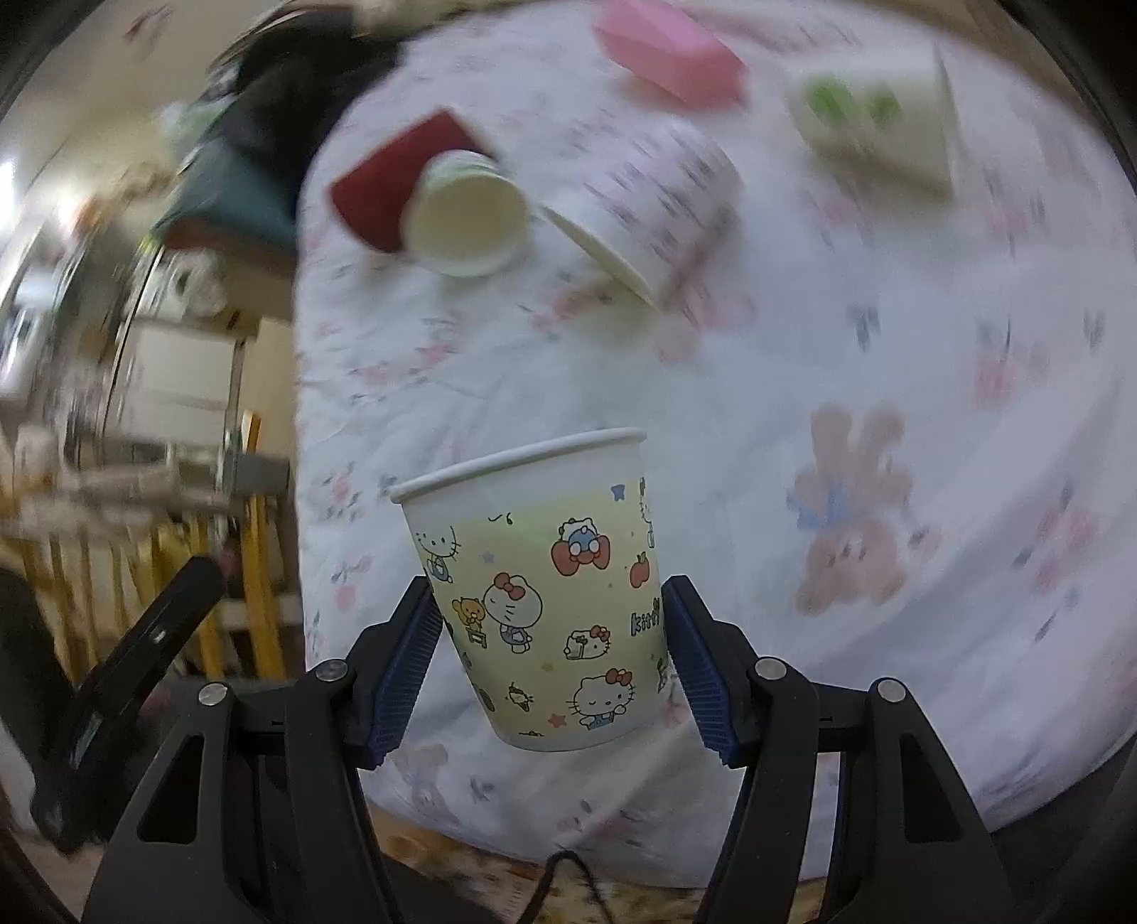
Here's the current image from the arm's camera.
- How wide is the cartoon-print cup located at column 534, row 544, so I know how far to open the claw in centimeters? A rough figure will do.
- 5 cm
- what depth is the cartoon-print cup located at column 534, row 544 at
Answer in centimeters. A rough figure will do.
- 9 cm
- Compute the norm of the vector from the flowered bed sheet located at column 886, row 396 to the cartoon-print cup located at column 534, row 544. Answer in centimeters. A rough figure will do.
- 15 cm
